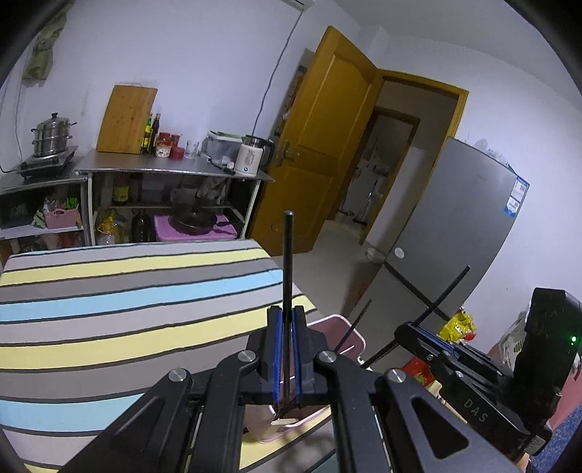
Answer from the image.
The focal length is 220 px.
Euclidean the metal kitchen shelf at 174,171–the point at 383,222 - 2664 millimeters
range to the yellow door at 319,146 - 1556 millimeters
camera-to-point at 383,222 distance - 2853 millimeters
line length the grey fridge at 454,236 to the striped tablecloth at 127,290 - 1210 millimeters
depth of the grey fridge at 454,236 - 840 millimeters
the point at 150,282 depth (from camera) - 395 millimeters
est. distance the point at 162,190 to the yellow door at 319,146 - 1181 millimeters
